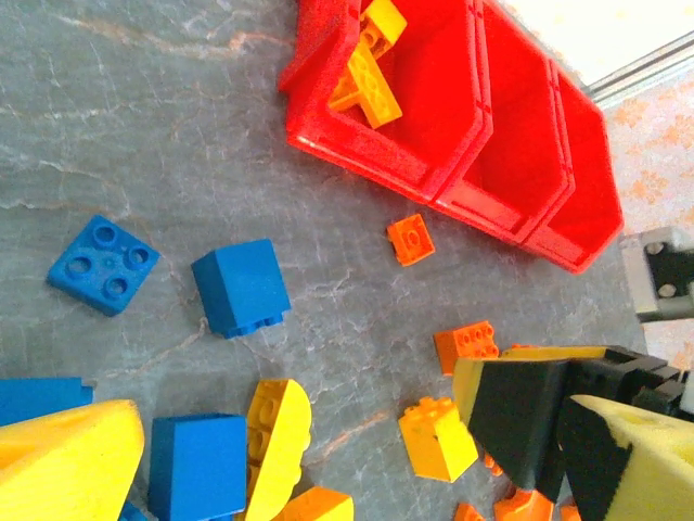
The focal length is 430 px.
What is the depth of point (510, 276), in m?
0.419
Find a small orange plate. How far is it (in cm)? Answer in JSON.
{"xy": [411, 239], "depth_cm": 32.6}
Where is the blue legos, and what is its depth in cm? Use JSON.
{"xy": [241, 287], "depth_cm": 20.3}
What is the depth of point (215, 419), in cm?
18.1
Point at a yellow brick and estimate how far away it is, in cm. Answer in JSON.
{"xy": [437, 439], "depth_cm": 26.3}
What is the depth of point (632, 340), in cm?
58.5
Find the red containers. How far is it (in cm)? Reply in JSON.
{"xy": [510, 163], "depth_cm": 40.0}
